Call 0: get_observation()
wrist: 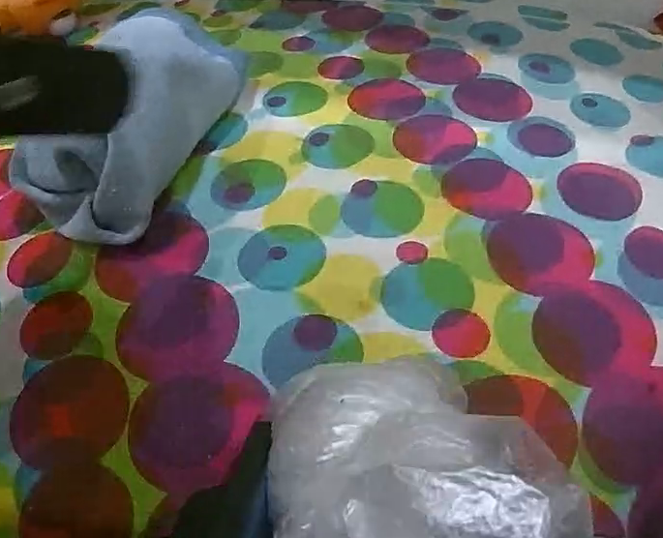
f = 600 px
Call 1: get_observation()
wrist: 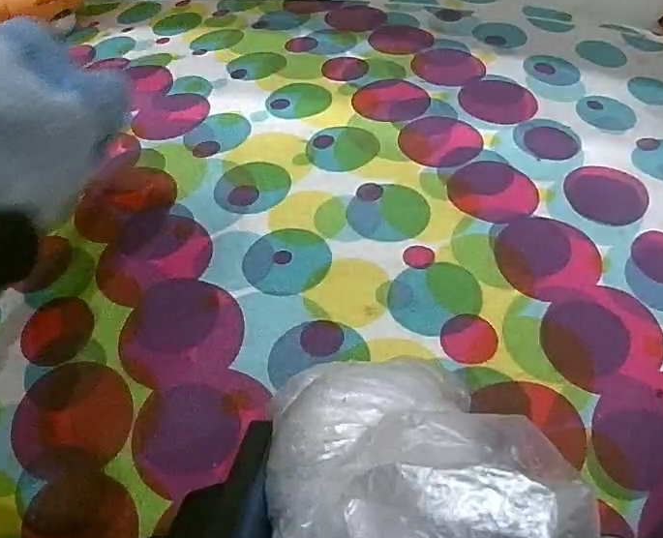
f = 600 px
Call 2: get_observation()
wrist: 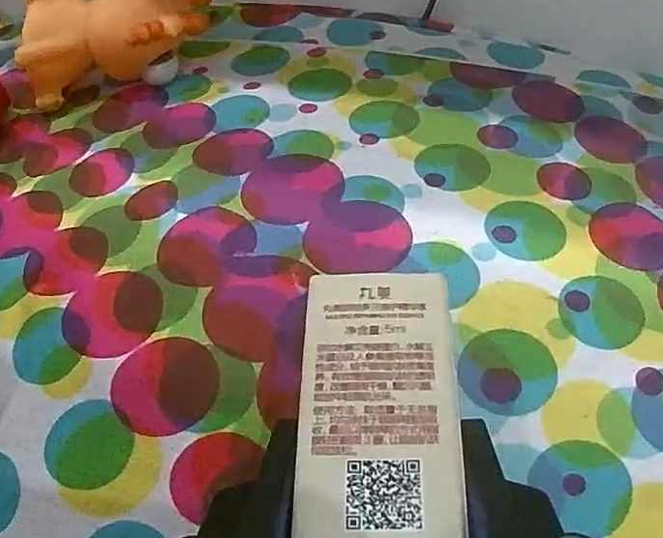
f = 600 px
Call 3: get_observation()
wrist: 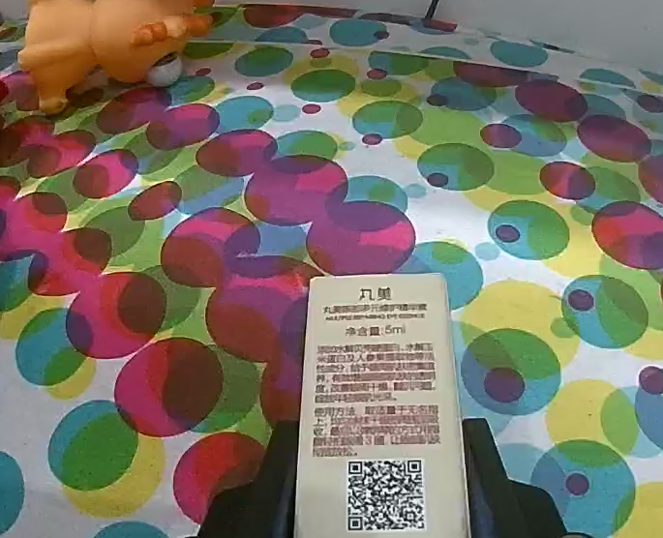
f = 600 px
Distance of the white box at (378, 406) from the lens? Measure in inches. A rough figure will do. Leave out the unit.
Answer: 4
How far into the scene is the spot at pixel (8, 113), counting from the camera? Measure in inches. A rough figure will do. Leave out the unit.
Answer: 9
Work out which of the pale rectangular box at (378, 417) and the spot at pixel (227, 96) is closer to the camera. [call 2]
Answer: pale rectangular box at (378, 417)
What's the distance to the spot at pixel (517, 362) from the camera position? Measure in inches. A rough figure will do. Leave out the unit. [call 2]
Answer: 6
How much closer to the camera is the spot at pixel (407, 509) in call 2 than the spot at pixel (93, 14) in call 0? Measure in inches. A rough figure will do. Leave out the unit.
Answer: 8
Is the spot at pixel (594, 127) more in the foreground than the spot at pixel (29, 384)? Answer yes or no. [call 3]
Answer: no
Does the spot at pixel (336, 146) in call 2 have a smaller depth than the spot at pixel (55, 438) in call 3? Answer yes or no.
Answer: no
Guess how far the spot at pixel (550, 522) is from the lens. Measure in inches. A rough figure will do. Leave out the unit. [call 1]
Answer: 3
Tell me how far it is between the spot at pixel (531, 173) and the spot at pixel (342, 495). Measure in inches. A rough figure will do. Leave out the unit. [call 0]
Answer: 5
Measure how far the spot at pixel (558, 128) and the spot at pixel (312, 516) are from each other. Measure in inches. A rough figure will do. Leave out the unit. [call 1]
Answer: 7
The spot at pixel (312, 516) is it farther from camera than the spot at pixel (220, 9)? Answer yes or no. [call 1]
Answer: no
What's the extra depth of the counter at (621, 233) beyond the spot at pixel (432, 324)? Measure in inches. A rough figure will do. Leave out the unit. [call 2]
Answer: 2
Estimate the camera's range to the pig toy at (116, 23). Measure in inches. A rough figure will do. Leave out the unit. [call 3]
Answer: 8
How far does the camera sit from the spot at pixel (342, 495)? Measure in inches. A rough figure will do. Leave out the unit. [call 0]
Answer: 4
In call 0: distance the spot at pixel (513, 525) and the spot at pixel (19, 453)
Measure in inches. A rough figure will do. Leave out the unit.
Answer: 5
